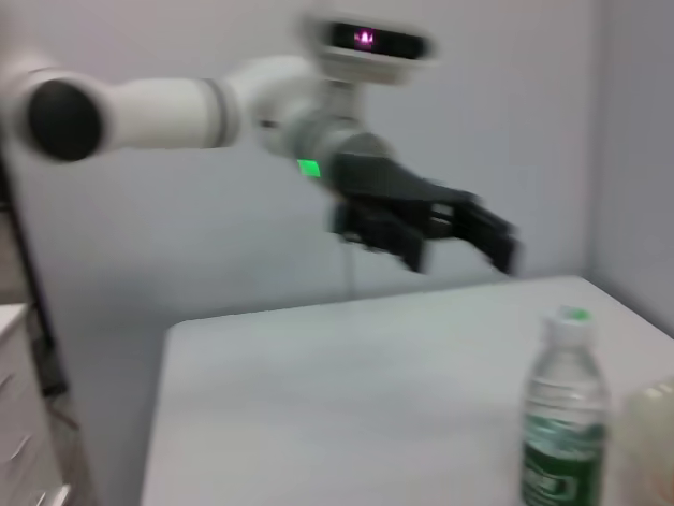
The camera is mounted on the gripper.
greater camera distance (point (288, 371), point (548, 19)):
Point (548, 19).
greater camera distance (point (496, 451), point (416, 394)):
Point (416, 394).
spatial distance point (548, 19) to point (75, 227):
66.3 centimeters.
depth of point (129, 78):
78.0 centimeters.
